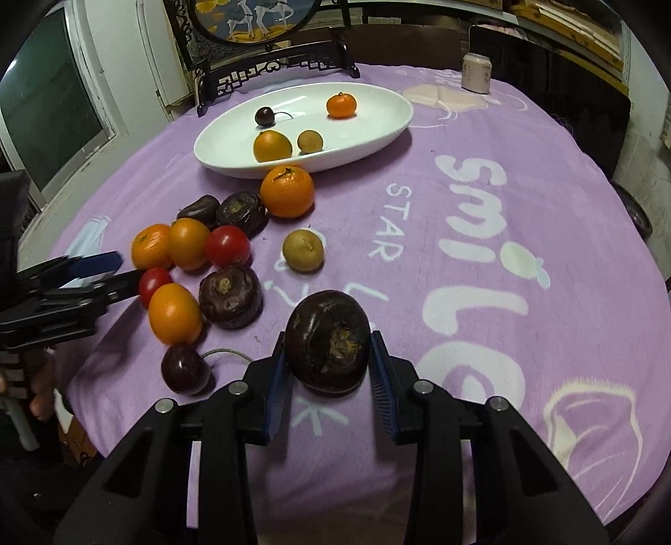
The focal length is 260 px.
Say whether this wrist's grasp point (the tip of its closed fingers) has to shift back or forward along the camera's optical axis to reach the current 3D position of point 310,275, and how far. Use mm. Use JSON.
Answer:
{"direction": "forward", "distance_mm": 30}

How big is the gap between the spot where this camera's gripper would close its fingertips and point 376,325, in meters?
0.025

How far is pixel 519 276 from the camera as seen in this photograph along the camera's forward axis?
13.6 cm

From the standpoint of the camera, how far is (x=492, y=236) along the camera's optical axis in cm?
15.8

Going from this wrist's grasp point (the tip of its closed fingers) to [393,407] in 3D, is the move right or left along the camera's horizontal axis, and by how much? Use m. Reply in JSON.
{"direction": "right", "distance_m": 0.018}

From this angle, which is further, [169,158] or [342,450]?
[169,158]

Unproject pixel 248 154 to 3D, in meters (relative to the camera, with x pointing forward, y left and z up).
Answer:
(0.259, 0.094, 0.136)

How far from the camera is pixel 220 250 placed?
0.489ft

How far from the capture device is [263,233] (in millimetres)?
187

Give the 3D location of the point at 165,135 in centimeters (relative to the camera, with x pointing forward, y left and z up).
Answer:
(42.0, 36.9, 30.7)

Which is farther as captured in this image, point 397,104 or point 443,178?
point 397,104

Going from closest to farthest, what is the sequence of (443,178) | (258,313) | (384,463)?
(384,463) < (258,313) < (443,178)

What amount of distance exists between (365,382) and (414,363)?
0.087ft

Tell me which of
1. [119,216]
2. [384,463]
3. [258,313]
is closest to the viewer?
[384,463]

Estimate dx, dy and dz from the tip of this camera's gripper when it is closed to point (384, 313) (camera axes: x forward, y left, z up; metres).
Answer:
(0.009, -0.028, 0.015)

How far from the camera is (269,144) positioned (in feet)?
0.659

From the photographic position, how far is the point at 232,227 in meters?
0.156

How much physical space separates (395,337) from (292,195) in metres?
0.113

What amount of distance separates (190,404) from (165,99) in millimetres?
1673

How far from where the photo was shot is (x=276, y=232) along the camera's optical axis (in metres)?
0.186

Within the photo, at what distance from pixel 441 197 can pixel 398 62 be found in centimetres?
112.9

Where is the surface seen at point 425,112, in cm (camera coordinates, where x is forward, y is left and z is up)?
(29.6, -13.2, 22.9)

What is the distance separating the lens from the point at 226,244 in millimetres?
149

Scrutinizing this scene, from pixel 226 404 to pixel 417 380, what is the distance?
63mm

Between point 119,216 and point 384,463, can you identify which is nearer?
point 384,463

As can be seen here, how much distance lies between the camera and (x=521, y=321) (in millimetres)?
119

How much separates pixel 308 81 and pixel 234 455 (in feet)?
2.186
